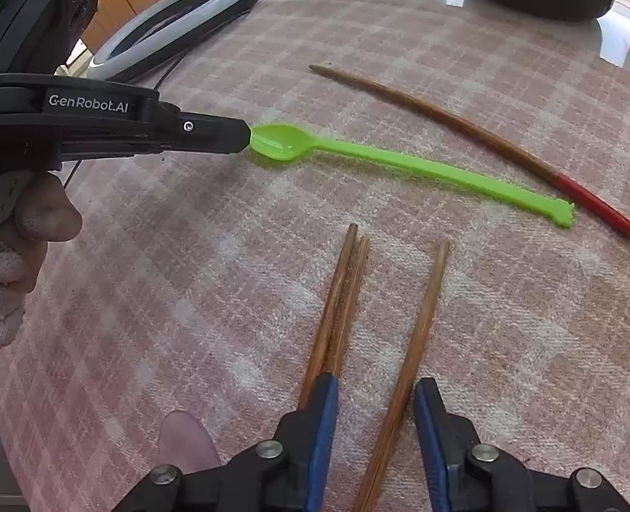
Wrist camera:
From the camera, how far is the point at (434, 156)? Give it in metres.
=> It's 0.163 m away.
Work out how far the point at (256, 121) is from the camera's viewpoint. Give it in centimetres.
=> Approximately 21.4 cm.
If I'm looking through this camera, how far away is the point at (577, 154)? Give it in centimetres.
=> The point at (577, 154) sits about 14.0 cm away.
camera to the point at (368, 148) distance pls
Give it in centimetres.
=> That's 16.9 cm.
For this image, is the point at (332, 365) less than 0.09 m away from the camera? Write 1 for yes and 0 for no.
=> 0
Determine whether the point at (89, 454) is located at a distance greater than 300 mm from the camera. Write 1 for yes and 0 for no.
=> 0
